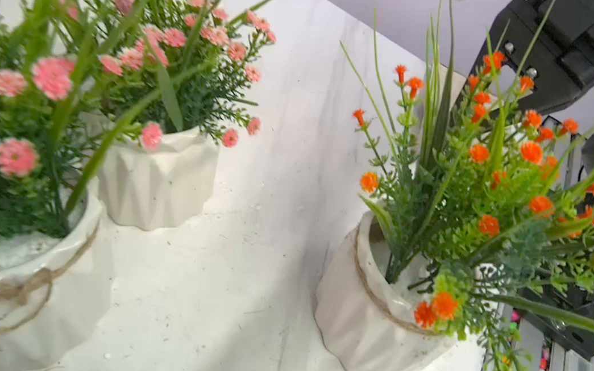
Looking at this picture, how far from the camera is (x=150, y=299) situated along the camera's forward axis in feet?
0.83

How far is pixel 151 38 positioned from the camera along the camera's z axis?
0.600 ft

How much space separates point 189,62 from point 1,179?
9.6 centimetres

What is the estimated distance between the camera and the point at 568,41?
0.680 feet

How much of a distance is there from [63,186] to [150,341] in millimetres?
113

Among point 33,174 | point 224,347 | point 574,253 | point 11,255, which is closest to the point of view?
point 33,174

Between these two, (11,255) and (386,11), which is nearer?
(11,255)

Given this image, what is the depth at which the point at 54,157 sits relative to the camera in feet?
0.49

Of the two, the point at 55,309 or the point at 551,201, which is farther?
the point at 55,309

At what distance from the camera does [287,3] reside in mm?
607

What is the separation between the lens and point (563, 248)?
16.7cm

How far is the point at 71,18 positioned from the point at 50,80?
0.06 meters

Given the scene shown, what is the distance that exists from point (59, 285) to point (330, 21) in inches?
21.43

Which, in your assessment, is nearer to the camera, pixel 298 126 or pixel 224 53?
pixel 224 53

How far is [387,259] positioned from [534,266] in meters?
0.09

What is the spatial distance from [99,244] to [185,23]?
0.372ft

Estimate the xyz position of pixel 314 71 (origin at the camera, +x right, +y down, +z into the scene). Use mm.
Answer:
(24, -139, 495)

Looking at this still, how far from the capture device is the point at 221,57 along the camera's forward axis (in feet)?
0.70

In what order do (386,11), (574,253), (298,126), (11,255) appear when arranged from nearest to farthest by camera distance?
(11,255) → (574,253) → (298,126) → (386,11)

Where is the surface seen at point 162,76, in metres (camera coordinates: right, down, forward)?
(-0.059, -0.046, 0.174)

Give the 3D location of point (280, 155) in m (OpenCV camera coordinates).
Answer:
(-0.015, -0.027, 0.373)

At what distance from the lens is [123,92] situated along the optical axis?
177 mm

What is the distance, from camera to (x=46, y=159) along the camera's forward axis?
149 millimetres
